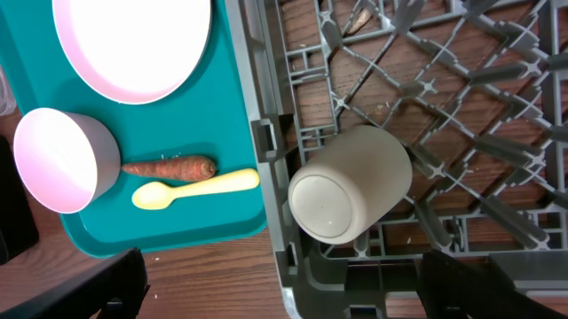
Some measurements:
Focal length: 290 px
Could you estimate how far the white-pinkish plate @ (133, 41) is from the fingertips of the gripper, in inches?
12.4

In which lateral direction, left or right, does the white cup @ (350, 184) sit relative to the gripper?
right

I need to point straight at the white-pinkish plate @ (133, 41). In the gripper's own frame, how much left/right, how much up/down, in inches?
left by 6.4; up by 2.3

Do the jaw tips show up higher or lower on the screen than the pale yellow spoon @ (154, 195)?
Lower

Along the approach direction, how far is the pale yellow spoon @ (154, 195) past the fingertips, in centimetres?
21.1

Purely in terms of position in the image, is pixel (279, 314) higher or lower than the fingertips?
Lower

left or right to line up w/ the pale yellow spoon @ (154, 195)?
left

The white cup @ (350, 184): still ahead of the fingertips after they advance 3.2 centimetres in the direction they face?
Yes

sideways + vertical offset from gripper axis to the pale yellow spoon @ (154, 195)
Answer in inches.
left by 5.8; down by 4.2

